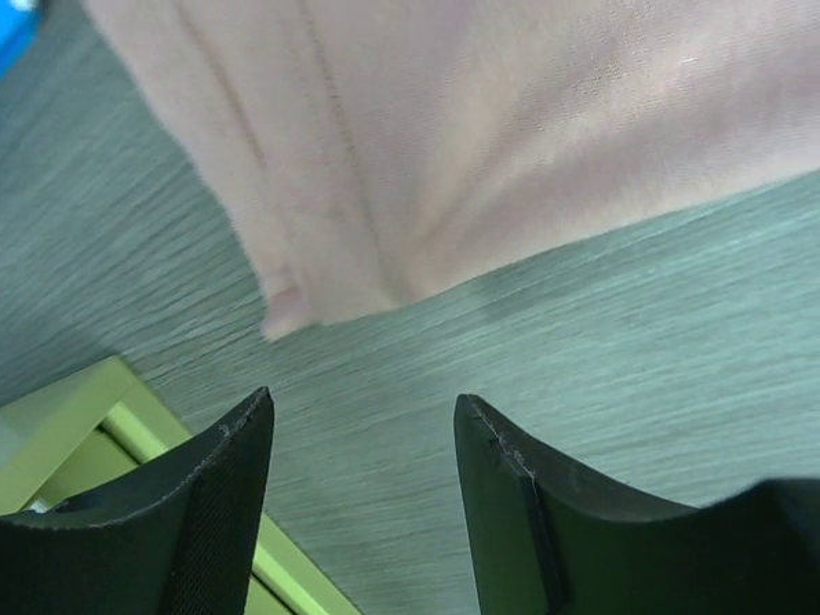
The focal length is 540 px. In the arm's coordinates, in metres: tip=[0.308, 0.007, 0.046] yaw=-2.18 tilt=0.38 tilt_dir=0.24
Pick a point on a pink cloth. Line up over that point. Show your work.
Pink cloth: pixel (393, 150)
Spot straight below the gripper: (402, 324)
Error right in the picture ~ -0.003 m
Error up in the picture ~ 0.057 m
Picture right, in the arm's axes = (cos(yaw), sin(yaw)) = (cos(-2.18), sin(-2.18)) = (-0.572, -0.820)
Picture up, in the arm's axes = (-sin(yaw), cos(yaw)) = (0.820, -0.572)
Move = error right * picture right + error up * picture up = -0.003 * (-0.572, -0.820) + 0.057 * (0.820, -0.572) = (0.048, -0.030) m
New position = tip + move = (0.308, 0.007) + (0.048, -0.030) = (0.356, -0.023) m
Length of the move = sqrt(0.048**2 + (-0.030)**2) = 0.057 m
Lined up before the move (within 0.02 m)? 0.057 >= 0.02, so no
